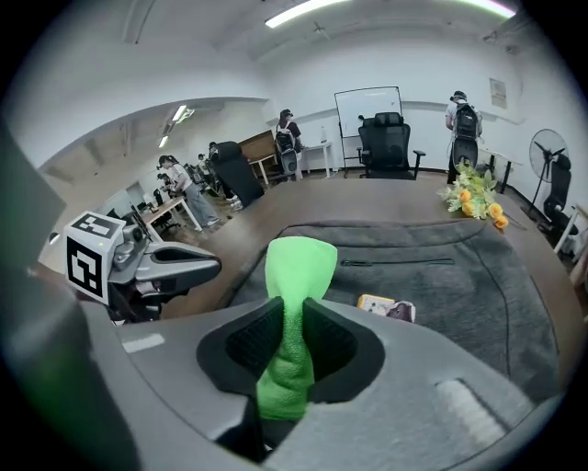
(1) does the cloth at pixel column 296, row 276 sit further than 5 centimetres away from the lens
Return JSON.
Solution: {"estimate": true}
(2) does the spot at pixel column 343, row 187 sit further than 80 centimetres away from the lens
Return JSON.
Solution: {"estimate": false}
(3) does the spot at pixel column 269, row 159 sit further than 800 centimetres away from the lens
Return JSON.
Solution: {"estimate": false}
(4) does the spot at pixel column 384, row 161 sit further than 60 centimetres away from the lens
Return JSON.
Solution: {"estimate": true}
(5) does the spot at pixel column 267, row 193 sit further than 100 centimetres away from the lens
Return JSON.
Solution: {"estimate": false}
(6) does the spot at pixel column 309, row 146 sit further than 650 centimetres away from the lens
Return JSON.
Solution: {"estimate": false}
